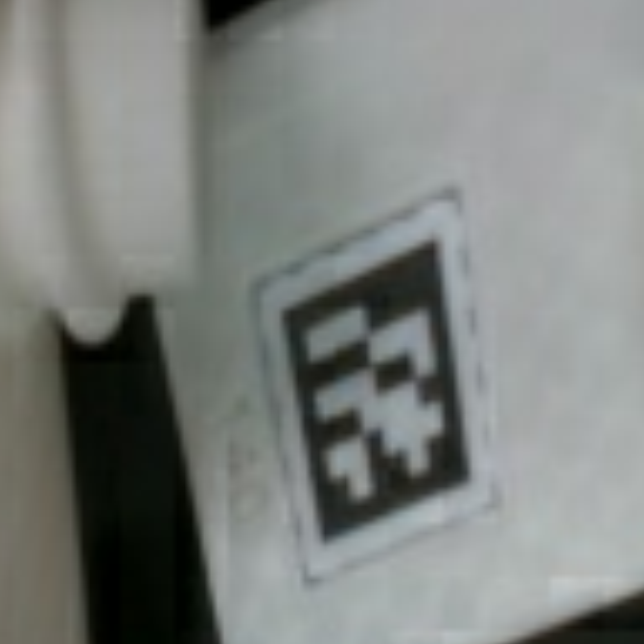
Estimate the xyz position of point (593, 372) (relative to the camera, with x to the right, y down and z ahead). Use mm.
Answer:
(34, 3, 135)

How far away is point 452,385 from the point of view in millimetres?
136

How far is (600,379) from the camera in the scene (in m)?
0.14

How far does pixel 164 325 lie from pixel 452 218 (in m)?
0.04

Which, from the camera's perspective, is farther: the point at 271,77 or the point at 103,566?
the point at 103,566

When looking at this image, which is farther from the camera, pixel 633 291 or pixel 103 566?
pixel 103 566

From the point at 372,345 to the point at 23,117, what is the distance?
0.174ft

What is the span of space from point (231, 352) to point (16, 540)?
0.03 m

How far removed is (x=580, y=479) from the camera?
0.14m

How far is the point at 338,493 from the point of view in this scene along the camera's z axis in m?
0.14

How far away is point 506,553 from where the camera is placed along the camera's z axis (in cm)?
14.1

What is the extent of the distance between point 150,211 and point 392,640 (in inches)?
2.34

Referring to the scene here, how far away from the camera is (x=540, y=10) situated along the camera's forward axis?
12.5 cm

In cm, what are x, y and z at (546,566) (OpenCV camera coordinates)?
(2.9, 1.8, 14.1)

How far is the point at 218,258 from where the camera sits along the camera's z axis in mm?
131

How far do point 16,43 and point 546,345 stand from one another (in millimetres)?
70

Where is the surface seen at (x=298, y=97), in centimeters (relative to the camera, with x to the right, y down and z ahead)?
(-0.3, -1.5, 12.7)

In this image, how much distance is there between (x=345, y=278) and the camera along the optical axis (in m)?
0.13

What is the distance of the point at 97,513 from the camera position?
153 mm
